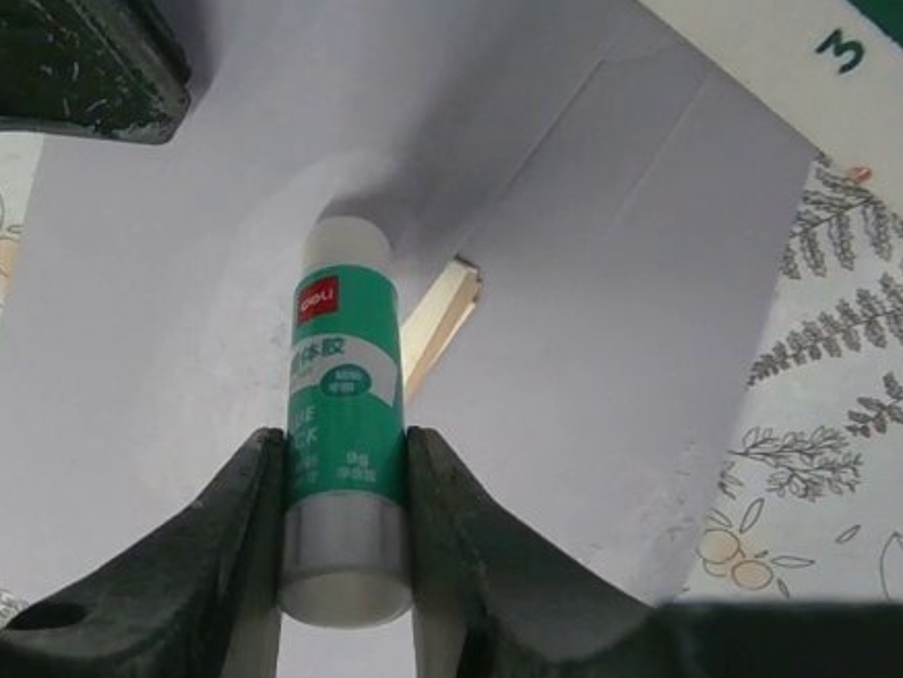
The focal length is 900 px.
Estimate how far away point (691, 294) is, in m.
0.168
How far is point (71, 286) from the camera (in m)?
0.205
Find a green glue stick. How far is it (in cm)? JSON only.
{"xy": [346, 534], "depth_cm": 12.3}
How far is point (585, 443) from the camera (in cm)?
18.9
